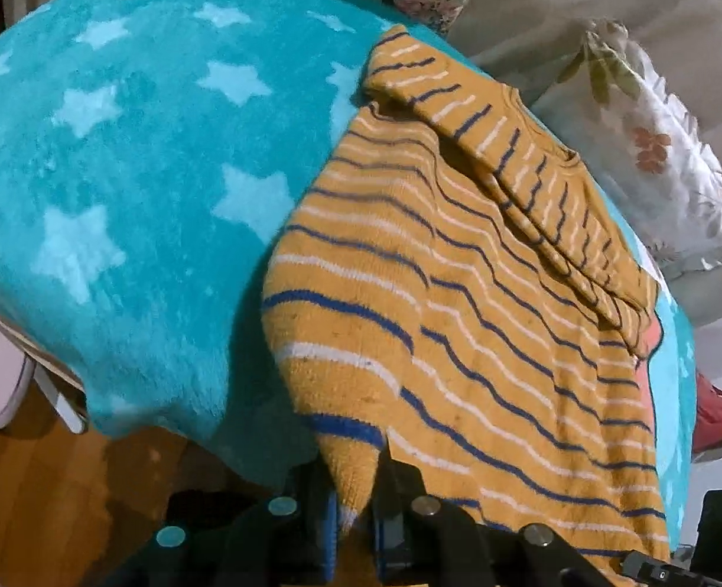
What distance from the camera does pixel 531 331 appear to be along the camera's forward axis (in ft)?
0.765

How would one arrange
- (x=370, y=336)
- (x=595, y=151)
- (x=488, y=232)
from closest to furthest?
1. (x=370, y=336)
2. (x=488, y=232)
3. (x=595, y=151)

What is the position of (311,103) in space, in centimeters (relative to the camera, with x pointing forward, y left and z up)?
(24.1, 3.5, 14.1)

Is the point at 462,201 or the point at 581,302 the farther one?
the point at 581,302

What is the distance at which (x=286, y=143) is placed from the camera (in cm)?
21.6

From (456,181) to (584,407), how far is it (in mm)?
201

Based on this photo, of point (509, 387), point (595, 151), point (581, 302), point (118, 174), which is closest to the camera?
point (118, 174)

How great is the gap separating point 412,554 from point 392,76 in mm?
305

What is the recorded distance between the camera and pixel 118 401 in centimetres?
13.1

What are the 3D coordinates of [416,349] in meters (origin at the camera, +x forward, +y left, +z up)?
(0.167, -0.026, -0.026)

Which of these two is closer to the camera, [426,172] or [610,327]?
[426,172]

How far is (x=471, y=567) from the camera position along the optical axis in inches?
2.00

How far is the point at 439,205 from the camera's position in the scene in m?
0.239

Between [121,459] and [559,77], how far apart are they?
1.088m

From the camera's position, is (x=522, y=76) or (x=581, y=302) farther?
(x=522, y=76)

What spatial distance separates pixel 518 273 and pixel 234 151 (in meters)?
0.213

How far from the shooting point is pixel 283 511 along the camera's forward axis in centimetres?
6.9

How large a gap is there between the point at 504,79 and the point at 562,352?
0.432 meters

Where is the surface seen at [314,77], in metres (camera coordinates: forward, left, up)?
(0.256, 0.036, 0.177)

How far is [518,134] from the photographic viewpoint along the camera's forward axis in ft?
1.119

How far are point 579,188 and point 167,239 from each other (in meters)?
0.466

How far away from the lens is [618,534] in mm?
167

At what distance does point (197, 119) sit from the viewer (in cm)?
19.4
